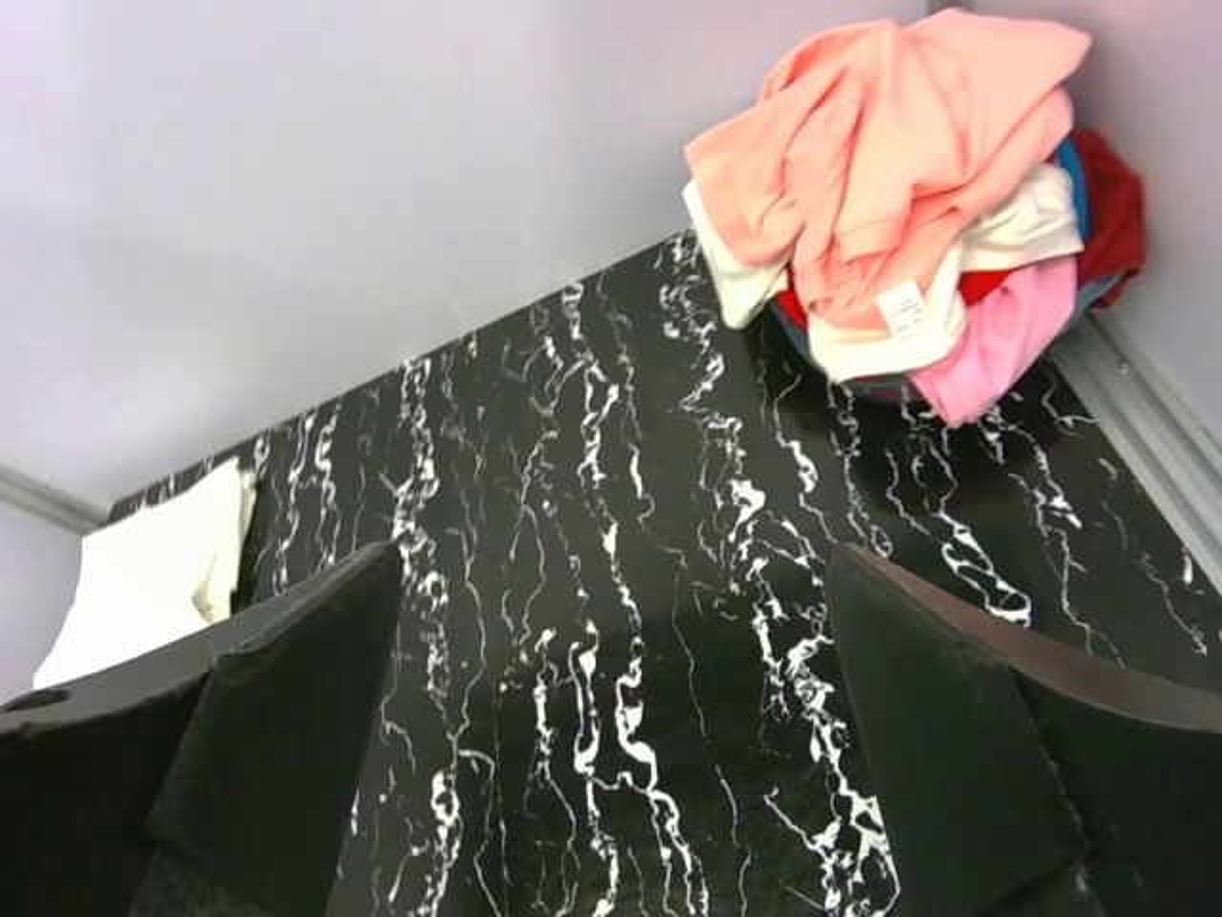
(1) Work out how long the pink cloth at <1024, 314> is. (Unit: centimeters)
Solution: A ruler laid along the pink cloth at <1024, 314> would read about 13.9 cm.
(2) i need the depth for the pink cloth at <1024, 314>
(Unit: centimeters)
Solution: The camera sees the pink cloth at <1024, 314> at a depth of 49.4 cm.
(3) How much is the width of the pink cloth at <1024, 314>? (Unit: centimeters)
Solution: To grasp the pink cloth at <1024, 314>, the gripper must open about 5.3 cm.
